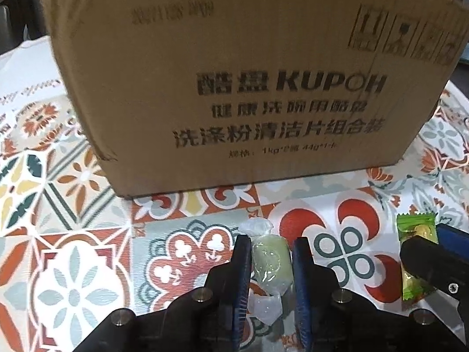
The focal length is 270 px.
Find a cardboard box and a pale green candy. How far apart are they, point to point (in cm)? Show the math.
Cardboard box: at (209, 63), depth ≈ 10.9 cm
Pale green candy: at (270, 251), depth ≈ 12.3 cm
Gap across the image ≈ 8.8 cm
Depth gap = 12.3 - 10.9 = 1.4 cm
Distance = √(gap across the image² + depth gap²) = √(8.8² + 1.4²) = 8.9 cm
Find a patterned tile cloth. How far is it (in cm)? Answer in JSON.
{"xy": [44, 221], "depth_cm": 15.2}
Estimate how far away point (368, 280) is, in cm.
16.0
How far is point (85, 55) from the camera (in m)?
0.09
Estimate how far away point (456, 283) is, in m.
0.09
